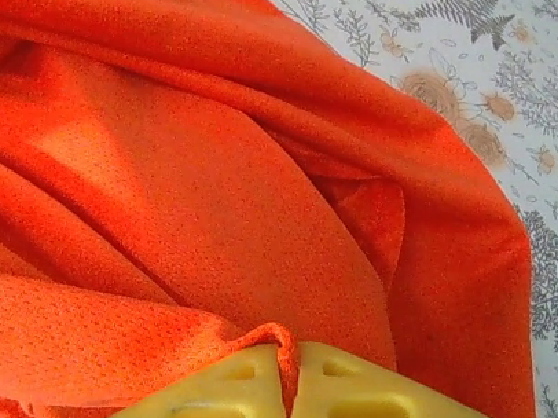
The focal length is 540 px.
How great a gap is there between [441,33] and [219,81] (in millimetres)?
220

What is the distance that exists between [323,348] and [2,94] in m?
0.131

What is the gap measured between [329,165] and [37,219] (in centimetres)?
12.1

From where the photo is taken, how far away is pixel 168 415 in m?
0.071

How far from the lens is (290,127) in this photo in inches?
8.21

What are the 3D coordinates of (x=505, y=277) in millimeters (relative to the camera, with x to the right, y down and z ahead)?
(101, 30, 241)

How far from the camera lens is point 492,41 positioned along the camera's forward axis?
0.372m

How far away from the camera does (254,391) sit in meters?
0.076

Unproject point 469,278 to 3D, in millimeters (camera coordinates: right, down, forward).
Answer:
(85, 31, 241)

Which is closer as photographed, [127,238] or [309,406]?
[309,406]

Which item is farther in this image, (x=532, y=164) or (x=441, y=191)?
(x=532, y=164)

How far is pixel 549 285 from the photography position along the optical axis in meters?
0.305

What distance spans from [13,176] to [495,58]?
0.329 meters

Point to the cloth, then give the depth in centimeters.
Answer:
[113,156], 15.7 centimeters

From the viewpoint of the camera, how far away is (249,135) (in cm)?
19.3

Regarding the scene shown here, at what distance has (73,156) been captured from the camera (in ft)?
0.507

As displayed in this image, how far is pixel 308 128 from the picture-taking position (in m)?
0.210

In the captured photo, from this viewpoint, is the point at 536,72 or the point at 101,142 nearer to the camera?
the point at 101,142
